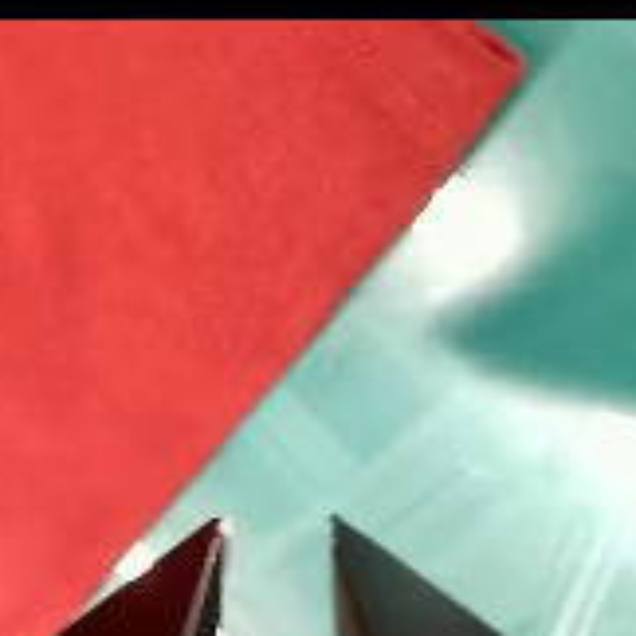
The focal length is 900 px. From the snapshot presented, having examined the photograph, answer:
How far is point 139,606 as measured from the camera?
121 millimetres

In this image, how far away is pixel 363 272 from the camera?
0.196m

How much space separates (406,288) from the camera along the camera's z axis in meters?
0.194

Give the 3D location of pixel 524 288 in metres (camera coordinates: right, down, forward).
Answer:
(0.040, -0.006, 0.183)

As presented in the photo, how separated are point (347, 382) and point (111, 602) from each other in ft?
0.316

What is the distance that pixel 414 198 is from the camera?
7.30 inches

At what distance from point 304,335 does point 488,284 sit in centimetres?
4.5

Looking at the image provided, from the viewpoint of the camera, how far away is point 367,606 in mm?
126

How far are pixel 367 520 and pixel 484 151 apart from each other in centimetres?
9.3

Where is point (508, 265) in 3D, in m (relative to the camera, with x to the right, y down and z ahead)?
(0.037, -0.010, 0.183)

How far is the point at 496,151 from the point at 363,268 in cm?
3.7

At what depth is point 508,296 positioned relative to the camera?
0.185 metres

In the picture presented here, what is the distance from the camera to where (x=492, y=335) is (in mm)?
189

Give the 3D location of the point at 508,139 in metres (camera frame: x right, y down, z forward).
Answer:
(0.035, -0.033, 0.175)

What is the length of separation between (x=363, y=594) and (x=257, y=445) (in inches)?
3.93

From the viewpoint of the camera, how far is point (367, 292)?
198mm

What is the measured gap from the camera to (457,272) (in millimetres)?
188

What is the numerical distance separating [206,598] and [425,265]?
0.086m
